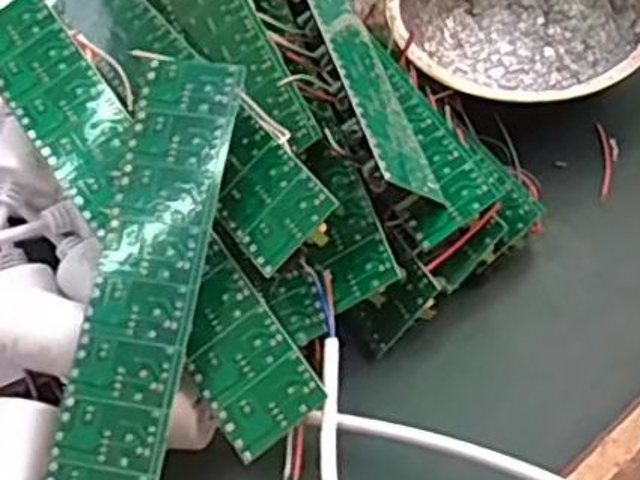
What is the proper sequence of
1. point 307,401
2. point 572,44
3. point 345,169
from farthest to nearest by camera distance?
point 572,44
point 345,169
point 307,401

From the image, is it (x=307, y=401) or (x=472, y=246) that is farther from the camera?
(x=472, y=246)

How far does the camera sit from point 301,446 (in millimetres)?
311

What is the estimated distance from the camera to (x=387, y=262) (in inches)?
12.41

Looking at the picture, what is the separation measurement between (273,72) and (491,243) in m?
0.12

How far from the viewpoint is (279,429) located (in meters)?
0.30

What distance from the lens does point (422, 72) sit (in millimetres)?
372

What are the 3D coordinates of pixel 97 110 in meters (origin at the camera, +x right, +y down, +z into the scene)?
(-0.086, -0.051, 0.341)

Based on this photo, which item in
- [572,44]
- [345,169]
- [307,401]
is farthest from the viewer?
[572,44]

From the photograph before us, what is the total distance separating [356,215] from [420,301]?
41mm

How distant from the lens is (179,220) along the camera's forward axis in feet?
1.01

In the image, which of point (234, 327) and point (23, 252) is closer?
point (234, 327)

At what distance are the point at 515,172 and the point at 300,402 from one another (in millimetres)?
136

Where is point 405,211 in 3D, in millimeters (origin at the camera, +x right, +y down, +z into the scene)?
(34, -12, 334)

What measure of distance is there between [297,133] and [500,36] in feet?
0.48

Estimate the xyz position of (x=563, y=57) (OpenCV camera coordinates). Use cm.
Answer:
(12.3, -9.1, 41.1)

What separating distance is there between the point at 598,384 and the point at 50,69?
25.0 centimetres

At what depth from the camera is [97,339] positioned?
1.007ft

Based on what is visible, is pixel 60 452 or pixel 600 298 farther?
pixel 600 298

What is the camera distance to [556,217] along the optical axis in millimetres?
366

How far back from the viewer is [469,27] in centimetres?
43.1

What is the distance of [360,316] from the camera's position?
1.132ft

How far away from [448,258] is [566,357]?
6.2 centimetres
